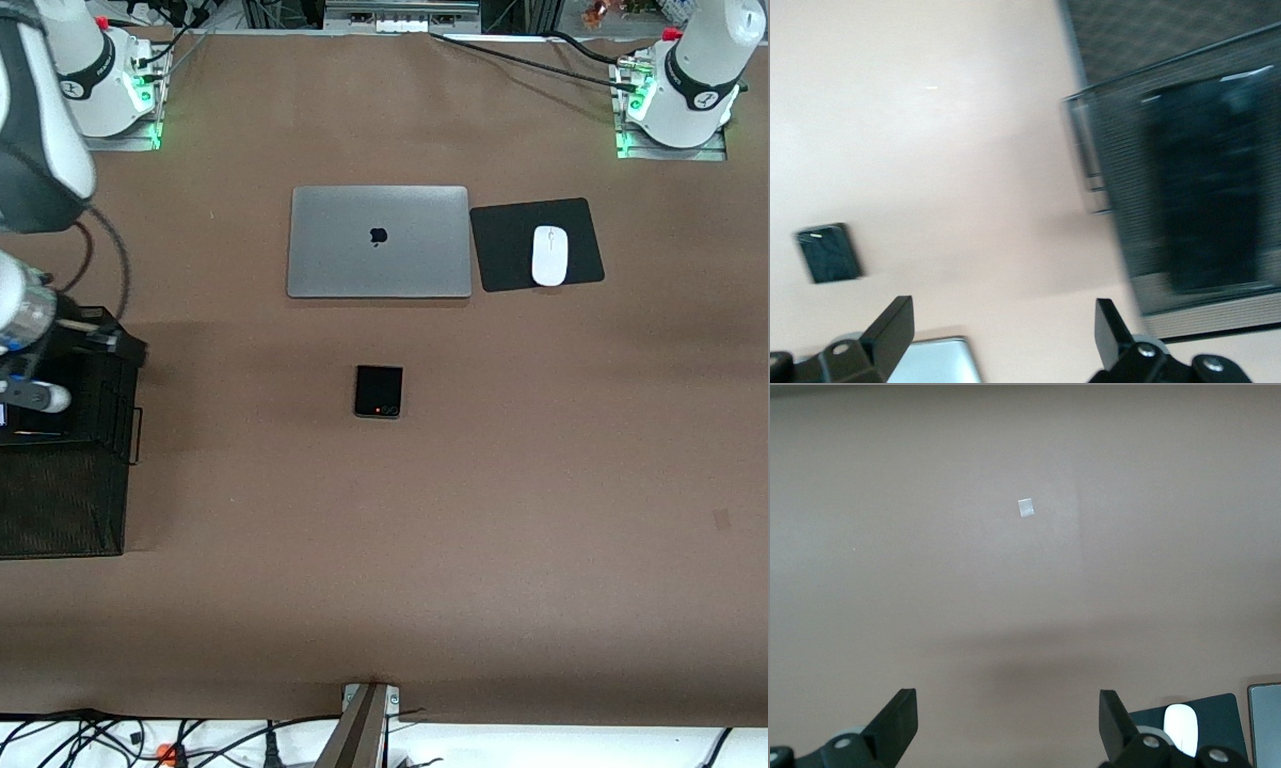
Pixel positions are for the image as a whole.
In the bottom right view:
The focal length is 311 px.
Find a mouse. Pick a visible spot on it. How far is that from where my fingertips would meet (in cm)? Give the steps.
Where the fingertips would meet: at (1008, 696), depth ≈ 16.4 cm
Mouse: at (1181, 730), depth ≈ 55.0 cm
Ahead = object depth - fingertip depth = 55.0 - 16.4 = 38.6 cm
Right of the fingertips ≈ 28.6 cm
Down from the fingertips ≈ 20.9 cm
Total distance = sqrt(ahead^2 + right^2 + down^2) = sqrt(38.6^2 + 28.6^2 + 20.9^2) = 52.4 cm
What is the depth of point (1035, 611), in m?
0.56
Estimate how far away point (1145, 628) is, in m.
0.56
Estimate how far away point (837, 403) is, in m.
0.55
